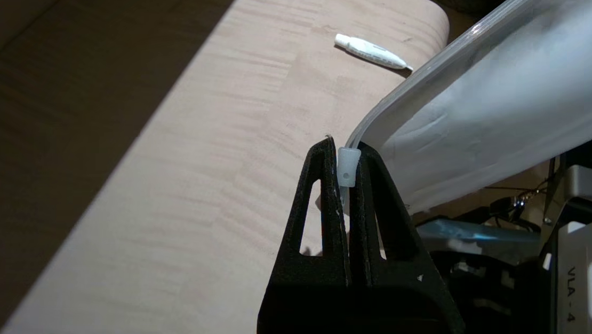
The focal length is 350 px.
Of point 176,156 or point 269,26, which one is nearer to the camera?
point 176,156

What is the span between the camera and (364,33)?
0.324m

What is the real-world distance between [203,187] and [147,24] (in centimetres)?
17.6

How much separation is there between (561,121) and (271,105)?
196 mm

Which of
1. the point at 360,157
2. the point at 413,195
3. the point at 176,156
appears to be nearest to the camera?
the point at 360,157

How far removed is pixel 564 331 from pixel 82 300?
0.460 m

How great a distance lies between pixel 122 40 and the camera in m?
0.308

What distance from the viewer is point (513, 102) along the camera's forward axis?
124 mm

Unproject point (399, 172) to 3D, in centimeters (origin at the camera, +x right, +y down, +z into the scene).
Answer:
(4.1, 0.2, 13.7)

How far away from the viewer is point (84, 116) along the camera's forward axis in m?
0.269

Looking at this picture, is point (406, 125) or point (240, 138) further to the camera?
point (240, 138)

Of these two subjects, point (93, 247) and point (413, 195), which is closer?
point (413, 195)

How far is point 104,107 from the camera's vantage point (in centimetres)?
27.4

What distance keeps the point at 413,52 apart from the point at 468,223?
60.8cm

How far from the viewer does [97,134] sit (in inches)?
10.31

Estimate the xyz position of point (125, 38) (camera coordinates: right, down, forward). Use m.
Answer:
(-0.149, -0.113, 0.309)

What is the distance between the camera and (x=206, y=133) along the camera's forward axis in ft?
0.869

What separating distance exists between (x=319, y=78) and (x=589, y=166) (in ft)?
1.391

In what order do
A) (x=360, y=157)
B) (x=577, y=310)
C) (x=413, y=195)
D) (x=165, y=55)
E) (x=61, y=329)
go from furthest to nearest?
(x=577, y=310), (x=165, y=55), (x=61, y=329), (x=413, y=195), (x=360, y=157)

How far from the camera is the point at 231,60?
301 millimetres

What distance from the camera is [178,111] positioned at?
274mm

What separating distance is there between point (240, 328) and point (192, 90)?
7.19 inches

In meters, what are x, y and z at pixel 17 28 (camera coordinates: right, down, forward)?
(-0.236, -0.117, 0.302)
